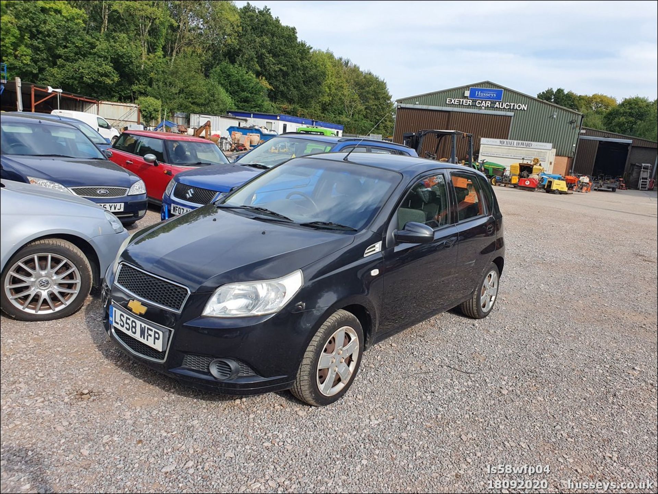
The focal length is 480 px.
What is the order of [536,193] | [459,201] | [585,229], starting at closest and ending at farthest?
1. [459,201]
2. [585,229]
3. [536,193]

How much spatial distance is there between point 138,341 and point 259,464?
0.94 m

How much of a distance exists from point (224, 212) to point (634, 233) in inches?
510

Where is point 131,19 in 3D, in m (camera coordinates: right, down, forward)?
(-0.47, -0.54, 1.15)

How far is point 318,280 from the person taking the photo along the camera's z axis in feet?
9.79

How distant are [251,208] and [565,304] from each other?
178 inches

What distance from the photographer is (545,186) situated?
94.5ft

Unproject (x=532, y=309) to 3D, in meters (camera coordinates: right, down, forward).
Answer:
(2.51, 0.77, 5.92)

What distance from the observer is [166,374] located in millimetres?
2713

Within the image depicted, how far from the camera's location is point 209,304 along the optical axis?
270 cm

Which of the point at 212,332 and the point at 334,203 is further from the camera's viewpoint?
the point at 334,203

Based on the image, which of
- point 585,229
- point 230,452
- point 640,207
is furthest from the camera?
point 640,207

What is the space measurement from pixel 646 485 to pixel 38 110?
11.4ft

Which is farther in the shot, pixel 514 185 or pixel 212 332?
pixel 514 185

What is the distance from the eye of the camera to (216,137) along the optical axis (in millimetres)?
34875

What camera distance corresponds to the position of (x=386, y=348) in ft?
14.0

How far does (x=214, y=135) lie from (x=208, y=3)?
34888 mm

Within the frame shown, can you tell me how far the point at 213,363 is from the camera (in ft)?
8.96

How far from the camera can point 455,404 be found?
11.4ft

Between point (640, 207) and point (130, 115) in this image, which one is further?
point (640, 207)

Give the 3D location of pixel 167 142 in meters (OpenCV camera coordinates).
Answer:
(-3.17, -2.06, 9.47)

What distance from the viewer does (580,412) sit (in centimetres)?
352

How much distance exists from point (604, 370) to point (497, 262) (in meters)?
1.58
